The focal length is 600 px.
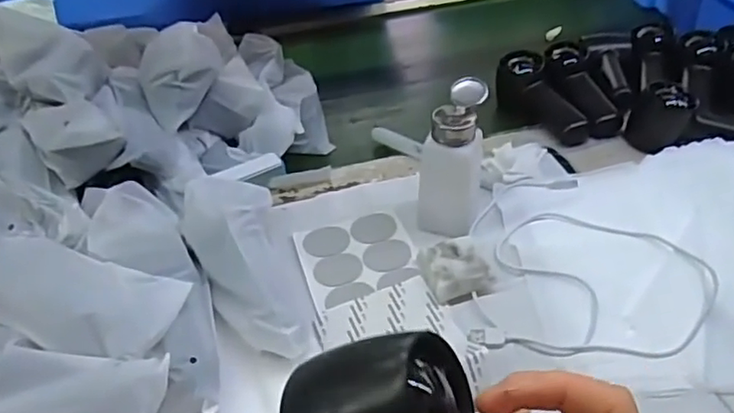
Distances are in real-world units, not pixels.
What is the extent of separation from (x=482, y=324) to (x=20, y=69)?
0.520 meters

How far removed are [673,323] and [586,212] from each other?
15.3 cm

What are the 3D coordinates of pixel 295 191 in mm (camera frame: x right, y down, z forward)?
(-81, -17, 687)

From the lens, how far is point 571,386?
22.6 centimetres

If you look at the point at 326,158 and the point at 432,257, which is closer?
the point at 432,257

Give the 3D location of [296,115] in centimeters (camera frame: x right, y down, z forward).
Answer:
(-8.4, -10.9, 72.0)

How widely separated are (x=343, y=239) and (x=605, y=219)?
0.873 ft

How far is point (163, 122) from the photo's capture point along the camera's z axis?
667 mm

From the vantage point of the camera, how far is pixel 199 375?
1.508 feet

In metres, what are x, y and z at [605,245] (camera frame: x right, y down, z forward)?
(0.230, 0.038, 0.584)

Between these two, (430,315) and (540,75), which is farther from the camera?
(540,75)

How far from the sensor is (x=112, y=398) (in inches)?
17.33

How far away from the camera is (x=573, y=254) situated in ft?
1.889

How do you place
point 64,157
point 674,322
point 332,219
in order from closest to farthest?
1. point 674,322
2. point 64,157
3. point 332,219

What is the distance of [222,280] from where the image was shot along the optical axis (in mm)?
530

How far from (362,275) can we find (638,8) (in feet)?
2.710

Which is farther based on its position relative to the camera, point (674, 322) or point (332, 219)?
point (332, 219)

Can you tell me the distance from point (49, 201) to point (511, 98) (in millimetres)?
553

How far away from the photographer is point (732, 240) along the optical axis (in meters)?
0.564

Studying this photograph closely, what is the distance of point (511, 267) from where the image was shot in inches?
22.48

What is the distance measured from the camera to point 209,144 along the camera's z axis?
2.337 ft

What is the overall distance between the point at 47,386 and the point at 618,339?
0.447 m

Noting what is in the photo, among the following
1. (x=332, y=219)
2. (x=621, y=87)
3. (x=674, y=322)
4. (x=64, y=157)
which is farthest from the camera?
(x=621, y=87)
